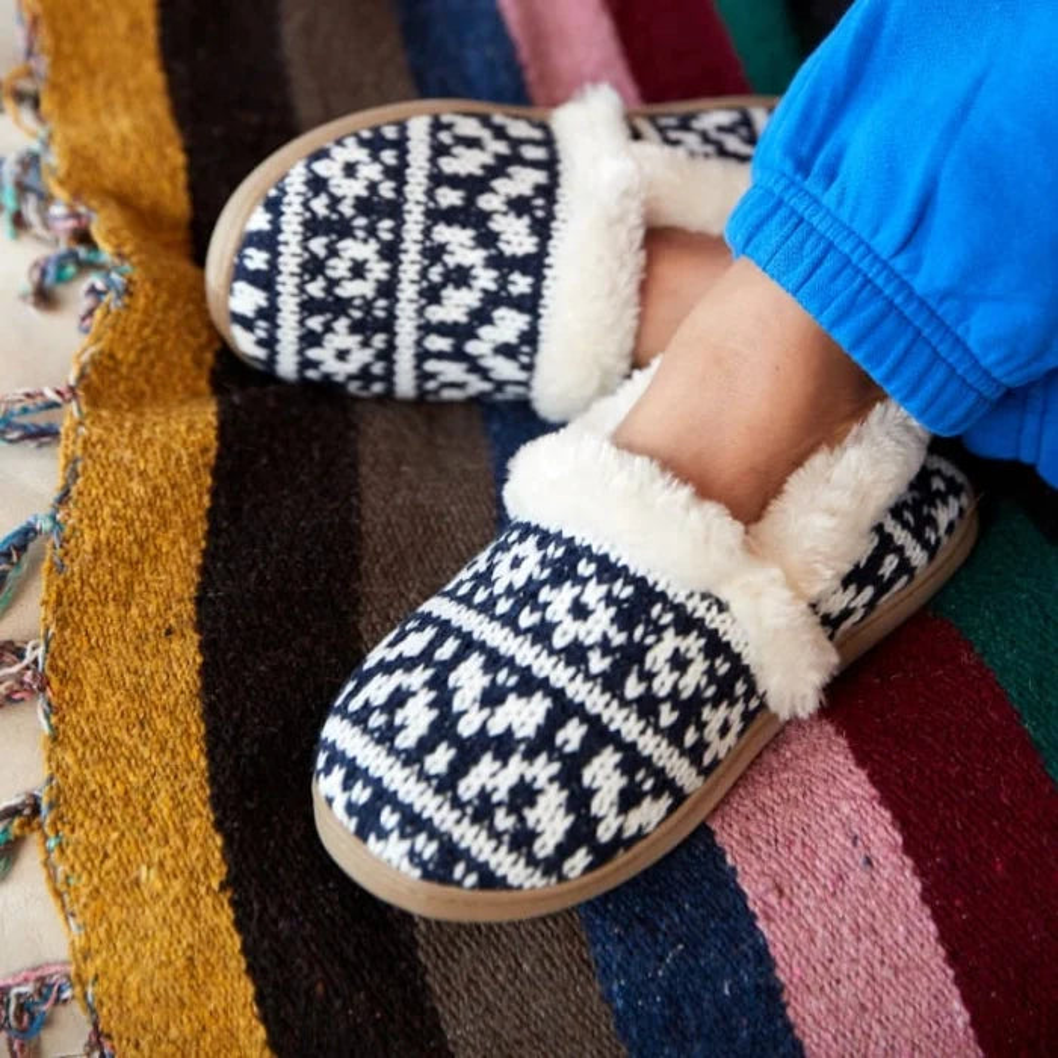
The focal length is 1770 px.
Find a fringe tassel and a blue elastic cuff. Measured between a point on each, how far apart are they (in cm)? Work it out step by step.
Fringe tassel: at (59, 272), depth ~ 66.7 cm
Blue elastic cuff: at (862, 303), depth ~ 53.5 cm
Gap in the image plane ~ 27.9 cm
Depth gap = 66.7 - 53.5 = 13.2 cm
Distance = sqrt(gap in the image plane**2 + depth gap**2) = sqrt(27.9**2 + 13.2**2) = 30.9 cm
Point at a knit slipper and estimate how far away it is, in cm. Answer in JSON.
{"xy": [617, 662], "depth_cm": 52.9}
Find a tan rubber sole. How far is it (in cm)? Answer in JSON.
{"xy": [649, 845], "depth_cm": 53.2}
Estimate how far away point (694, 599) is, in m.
0.542
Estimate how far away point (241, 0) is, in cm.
72.9
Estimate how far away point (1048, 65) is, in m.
0.498
